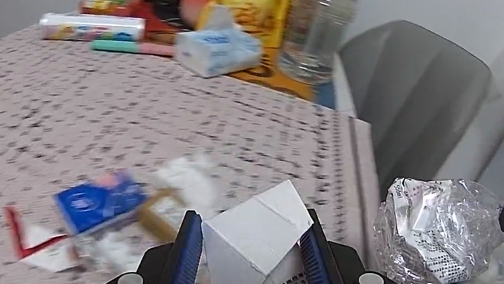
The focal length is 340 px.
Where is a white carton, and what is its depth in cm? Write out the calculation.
Position in the image: (257, 241)
Opposite edges: (204, 246), (298, 241)
Size in the image = √((298 − 204)² + (246 − 241)²) = 94 px
Physical size ≈ 3.2 cm
Depth = focal length × physical size ÷ size in the image = 340 × 3.2 ÷ 94 = 11.6 cm
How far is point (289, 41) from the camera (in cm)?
60.9
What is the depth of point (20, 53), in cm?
46.9
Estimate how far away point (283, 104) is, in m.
0.528
